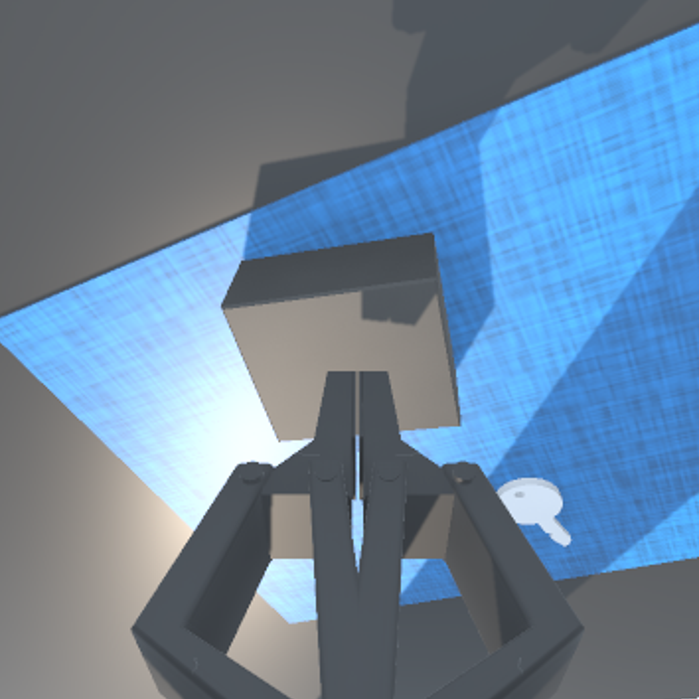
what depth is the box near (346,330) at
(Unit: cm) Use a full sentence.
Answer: Looking through the camera, the box near (346,330) is about 16.0 cm away.
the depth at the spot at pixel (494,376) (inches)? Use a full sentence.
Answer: In camera coordinates, the spot at pixel (494,376) has a depth of 7.9 in.
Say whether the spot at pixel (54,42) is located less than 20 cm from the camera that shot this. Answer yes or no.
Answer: Yes
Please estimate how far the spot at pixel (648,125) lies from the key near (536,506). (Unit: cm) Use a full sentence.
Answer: Measured in 3D, the distance from the spot at pixel (648,125) to the key near (536,506) is 16.0 cm.
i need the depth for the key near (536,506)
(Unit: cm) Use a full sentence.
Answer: The range from the camera to the key near (536,506) is 24.2 cm.
